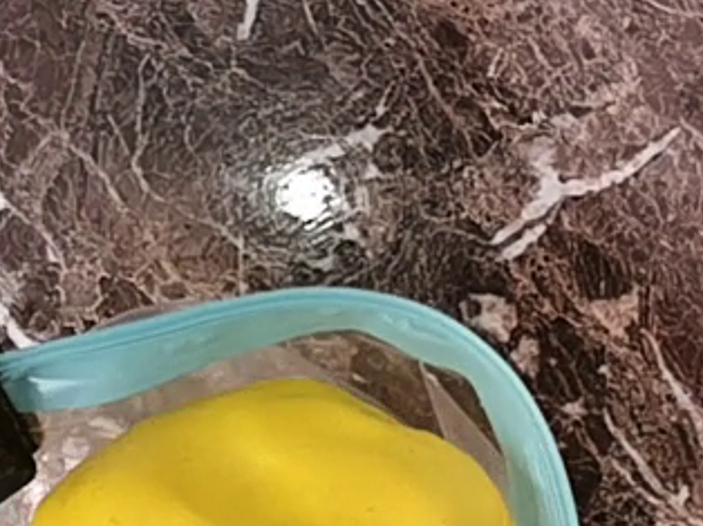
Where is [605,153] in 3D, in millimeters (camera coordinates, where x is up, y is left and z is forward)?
(33, -77, 222)

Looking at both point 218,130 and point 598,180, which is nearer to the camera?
point 598,180

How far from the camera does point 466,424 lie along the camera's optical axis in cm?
19.0

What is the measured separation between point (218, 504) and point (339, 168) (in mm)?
155

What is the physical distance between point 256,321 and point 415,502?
0.04 metres

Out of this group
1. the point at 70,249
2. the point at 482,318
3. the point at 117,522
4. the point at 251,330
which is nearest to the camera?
the point at 117,522

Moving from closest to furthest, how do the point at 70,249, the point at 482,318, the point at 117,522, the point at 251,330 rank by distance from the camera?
the point at 117,522 → the point at 251,330 → the point at 482,318 → the point at 70,249

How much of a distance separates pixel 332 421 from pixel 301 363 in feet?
0.32

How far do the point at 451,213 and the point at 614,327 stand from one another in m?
0.06

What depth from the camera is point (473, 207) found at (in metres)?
0.22

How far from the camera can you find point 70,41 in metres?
0.26

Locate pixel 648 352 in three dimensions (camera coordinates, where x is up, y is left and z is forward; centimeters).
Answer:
(-2.5, -8.4, 20.4)

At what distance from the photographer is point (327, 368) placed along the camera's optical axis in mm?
202

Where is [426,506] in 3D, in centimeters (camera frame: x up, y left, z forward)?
(-3.0, -1.0, 9.1)

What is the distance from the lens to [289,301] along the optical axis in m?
0.11

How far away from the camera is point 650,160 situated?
22.0 centimetres

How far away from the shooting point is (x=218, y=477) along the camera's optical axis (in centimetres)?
9.3

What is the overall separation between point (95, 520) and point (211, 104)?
0.18m

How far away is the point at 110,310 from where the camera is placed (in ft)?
0.75

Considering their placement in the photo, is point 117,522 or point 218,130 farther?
point 218,130

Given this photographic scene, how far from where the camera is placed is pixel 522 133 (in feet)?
0.75

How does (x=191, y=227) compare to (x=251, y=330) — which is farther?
(x=191, y=227)

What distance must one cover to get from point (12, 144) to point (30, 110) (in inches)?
0.55
